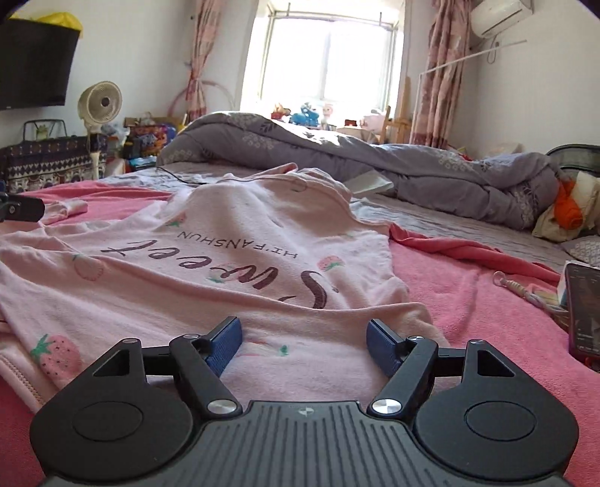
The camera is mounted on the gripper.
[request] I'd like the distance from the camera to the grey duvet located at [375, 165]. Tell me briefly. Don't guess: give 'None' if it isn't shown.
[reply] The grey duvet located at [375, 165] sits about 94 cm away.
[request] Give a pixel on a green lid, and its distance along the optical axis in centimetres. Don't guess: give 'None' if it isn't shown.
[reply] None
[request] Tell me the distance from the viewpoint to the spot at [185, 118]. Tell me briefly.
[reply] It's 207 cm away.
